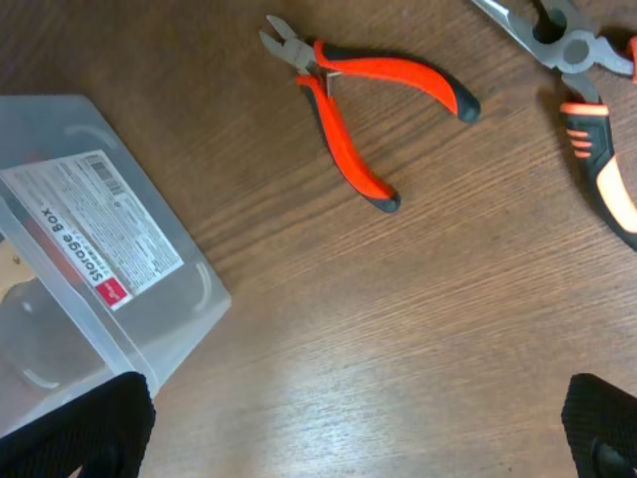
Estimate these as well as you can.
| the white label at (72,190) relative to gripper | Left 150 millimetres / up 0 millimetres / forward 141 millimetres |
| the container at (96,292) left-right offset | Left 127 millimetres |
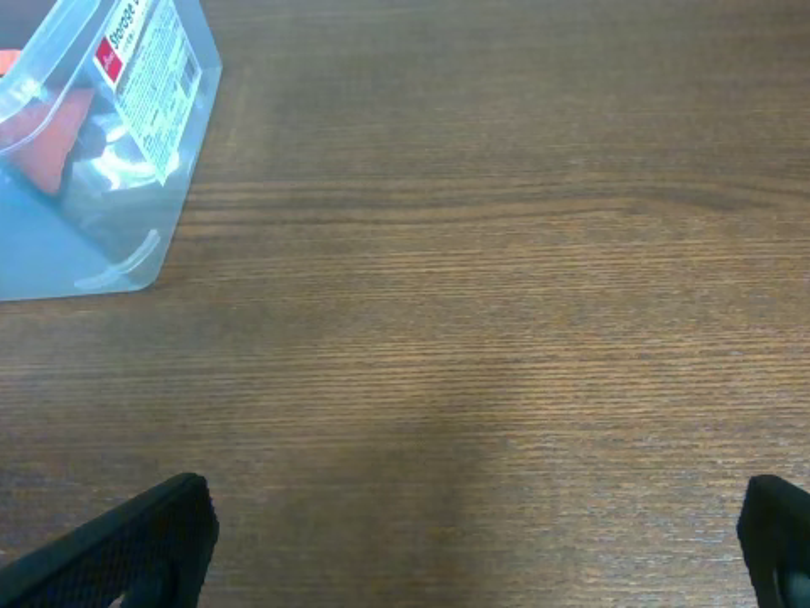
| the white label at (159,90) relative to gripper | Left 140 millimetres / up 57 millimetres / forward 184 millimetres |
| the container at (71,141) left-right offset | Left 142 millimetres |
